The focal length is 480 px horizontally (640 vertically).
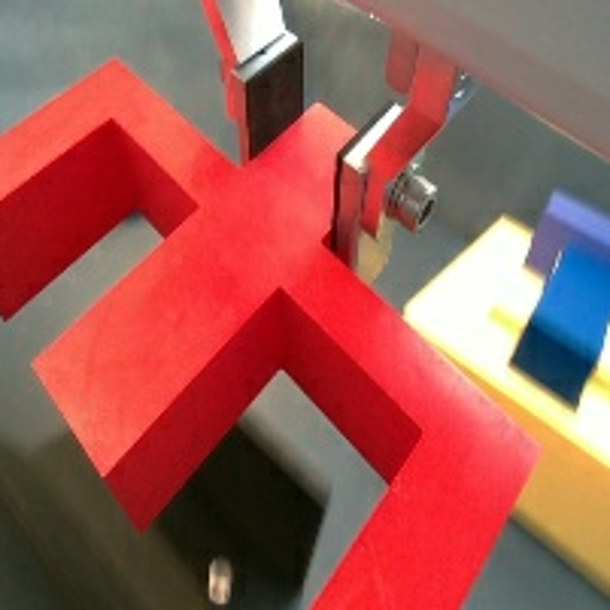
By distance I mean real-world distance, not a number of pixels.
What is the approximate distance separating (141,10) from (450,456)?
1.498 ft

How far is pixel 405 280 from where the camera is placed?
44.8 cm

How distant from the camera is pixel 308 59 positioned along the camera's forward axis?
2.039ft

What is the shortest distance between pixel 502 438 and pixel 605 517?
7.34 inches

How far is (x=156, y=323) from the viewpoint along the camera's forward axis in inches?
4.41

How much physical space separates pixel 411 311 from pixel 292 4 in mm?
449

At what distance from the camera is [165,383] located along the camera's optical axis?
105mm

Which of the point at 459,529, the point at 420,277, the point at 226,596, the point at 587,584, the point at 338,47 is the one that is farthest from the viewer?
the point at 338,47

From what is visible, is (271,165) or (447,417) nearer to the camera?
(447,417)

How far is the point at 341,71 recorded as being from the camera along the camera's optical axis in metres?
0.599

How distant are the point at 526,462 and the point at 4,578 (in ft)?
0.611

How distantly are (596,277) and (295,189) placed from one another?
0.271 metres

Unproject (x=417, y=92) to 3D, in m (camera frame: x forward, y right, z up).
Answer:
(0.095, 0.022, 0.031)

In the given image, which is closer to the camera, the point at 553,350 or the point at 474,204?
the point at 553,350

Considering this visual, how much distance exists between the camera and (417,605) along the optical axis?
0.086 m

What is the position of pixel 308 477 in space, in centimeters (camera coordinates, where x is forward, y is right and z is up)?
(18.2, 0.1, -5.0)

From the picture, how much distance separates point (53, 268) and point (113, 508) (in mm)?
88

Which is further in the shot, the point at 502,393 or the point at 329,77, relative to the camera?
the point at 329,77

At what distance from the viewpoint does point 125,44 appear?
1.395ft

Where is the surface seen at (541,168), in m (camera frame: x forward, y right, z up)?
(0.502, 0.245, 0.106)

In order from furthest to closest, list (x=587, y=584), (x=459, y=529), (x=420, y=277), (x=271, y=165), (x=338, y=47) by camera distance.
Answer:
(x=338, y=47), (x=420, y=277), (x=587, y=584), (x=271, y=165), (x=459, y=529)

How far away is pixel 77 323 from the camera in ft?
0.365

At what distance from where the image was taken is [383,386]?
0.349 feet
